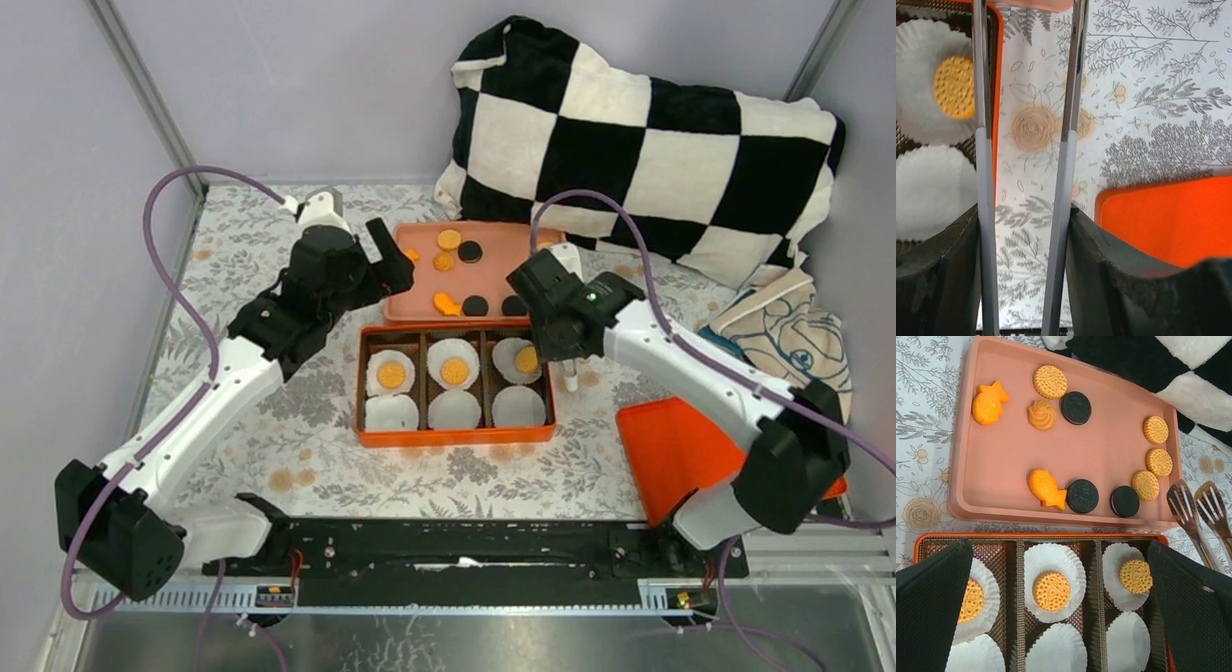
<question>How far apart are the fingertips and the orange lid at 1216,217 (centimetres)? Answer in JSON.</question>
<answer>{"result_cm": 29.7}</answer>
